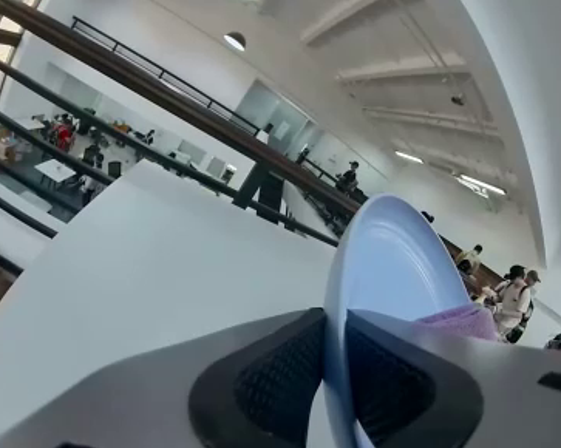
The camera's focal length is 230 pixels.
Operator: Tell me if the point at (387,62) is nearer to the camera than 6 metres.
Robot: Yep
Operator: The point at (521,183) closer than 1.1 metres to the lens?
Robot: Nope
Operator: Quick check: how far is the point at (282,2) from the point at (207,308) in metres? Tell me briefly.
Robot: Around 6.03 metres, point to point.
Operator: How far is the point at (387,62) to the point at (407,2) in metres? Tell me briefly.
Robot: roughly 1.85 metres
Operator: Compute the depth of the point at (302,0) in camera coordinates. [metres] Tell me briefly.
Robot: 3.51 metres.
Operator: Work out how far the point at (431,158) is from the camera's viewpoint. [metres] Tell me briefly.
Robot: 5.21 metres or so.
